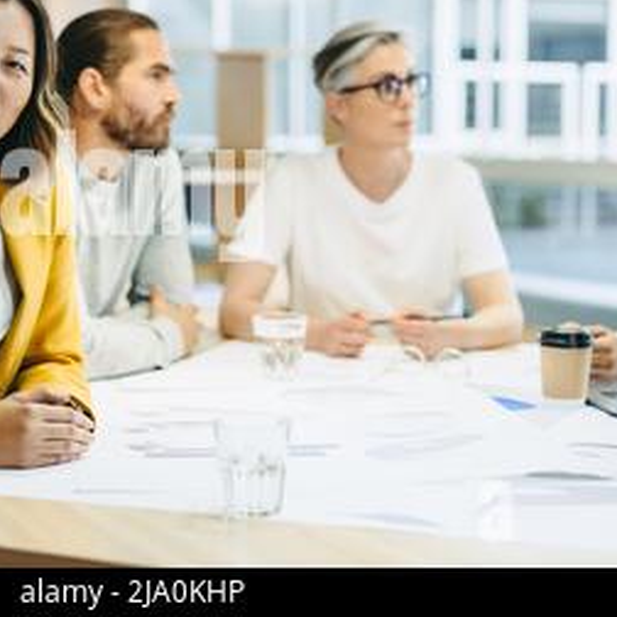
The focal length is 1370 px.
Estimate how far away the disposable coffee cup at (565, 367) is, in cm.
196.2
